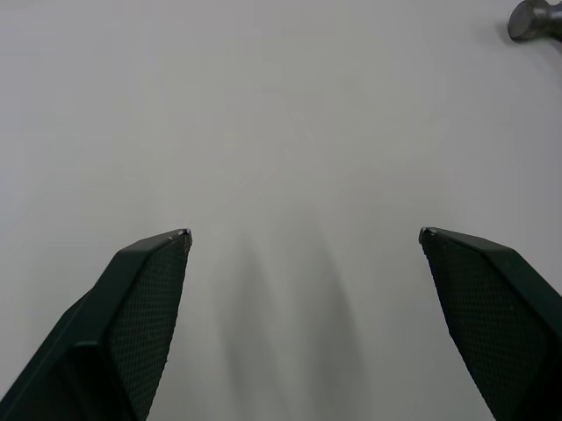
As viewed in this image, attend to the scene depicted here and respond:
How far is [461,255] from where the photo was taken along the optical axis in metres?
0.079

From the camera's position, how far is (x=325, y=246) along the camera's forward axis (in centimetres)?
15.1

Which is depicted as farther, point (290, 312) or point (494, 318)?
point (290, 312)

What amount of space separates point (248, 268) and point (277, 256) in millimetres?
14

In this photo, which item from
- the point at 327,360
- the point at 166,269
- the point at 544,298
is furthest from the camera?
the point at 327,360

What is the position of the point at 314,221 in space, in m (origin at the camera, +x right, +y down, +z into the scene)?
(0.017, 0.004, 0.156)

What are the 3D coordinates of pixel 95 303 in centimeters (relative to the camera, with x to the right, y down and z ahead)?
(-3.2, 1.6, 6.1)

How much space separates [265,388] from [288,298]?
1.38 inches

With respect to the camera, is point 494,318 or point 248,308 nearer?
point 494,318

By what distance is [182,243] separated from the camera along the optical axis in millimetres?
95

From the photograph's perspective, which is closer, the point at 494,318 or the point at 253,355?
the point at 494,318

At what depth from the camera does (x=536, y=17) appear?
0.616ft

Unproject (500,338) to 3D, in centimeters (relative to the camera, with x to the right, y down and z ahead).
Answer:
(4.4, 2.5, 6.6)

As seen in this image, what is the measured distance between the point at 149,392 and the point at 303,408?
2.96 inches

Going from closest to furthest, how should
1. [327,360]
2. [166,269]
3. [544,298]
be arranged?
1. [544,298]
2. [166,269]
3. [327,360]

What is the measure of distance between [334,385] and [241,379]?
0.117 feet

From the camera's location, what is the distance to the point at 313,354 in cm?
13.4

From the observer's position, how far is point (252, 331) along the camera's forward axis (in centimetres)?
14.0

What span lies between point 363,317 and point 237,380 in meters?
0.055

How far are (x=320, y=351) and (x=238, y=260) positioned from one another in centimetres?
5.1

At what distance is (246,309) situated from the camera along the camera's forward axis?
14.4cm

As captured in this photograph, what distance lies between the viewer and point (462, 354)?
0.264ft

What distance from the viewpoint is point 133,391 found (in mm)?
63
